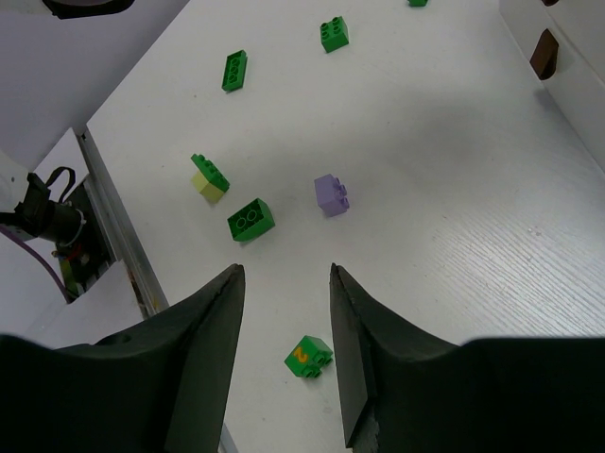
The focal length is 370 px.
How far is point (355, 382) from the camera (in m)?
0.082
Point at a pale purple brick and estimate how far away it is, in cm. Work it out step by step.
Pixel: (331, 192)
Opposite edges: (326, 174), (336, 215)
Apparent span = sqrt((336 - 326)^2 + (215 - 174)^2) = 42 px
Physical span: about 4.3 cm
Depth = focal length * physical span / apparent span = 370 * 4.3 / 42 = 37.9 cm
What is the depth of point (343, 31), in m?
0.463
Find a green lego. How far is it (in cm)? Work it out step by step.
Pixel: (335, 32)
Opposite edges: (321, 40), (347, 27)
Apparent span = sqrt((347 - 321)^2 + (40 - 27)^2) = 29 px
Physical span: about 3.5 cm
Depth = focal length * physical span / apparent span = 370 * 3.5 / 29 = 44.7 cm
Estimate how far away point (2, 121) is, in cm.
72.4
